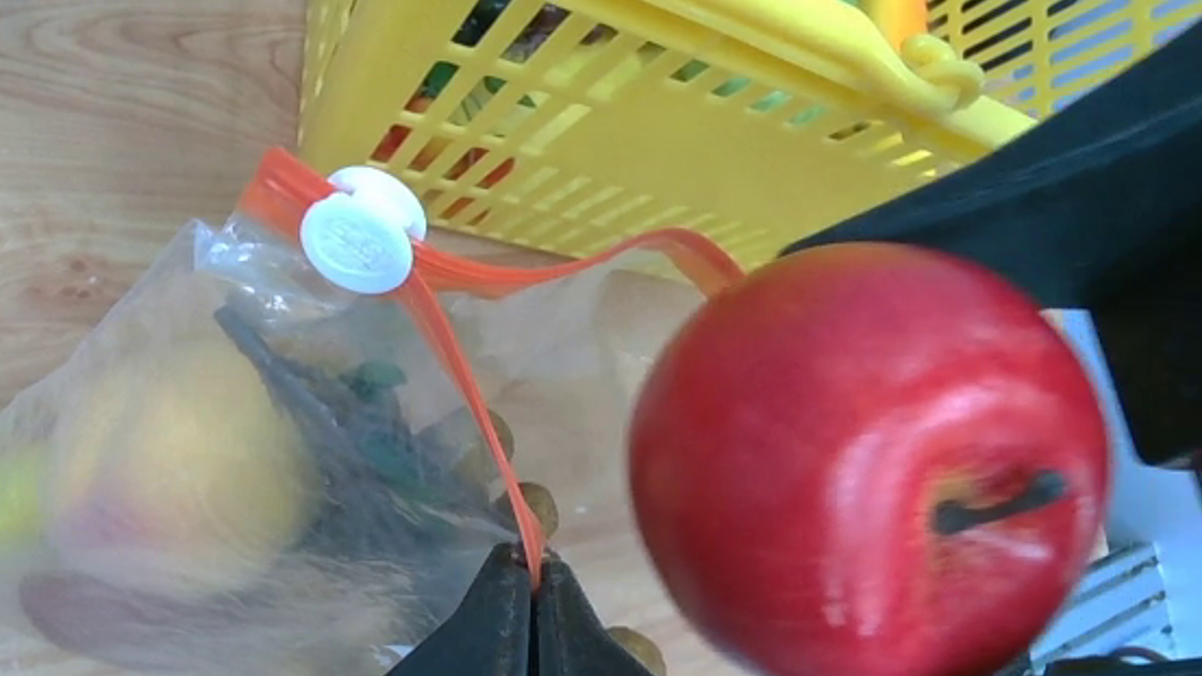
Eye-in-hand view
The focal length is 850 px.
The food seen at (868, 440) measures seven centimetres across.
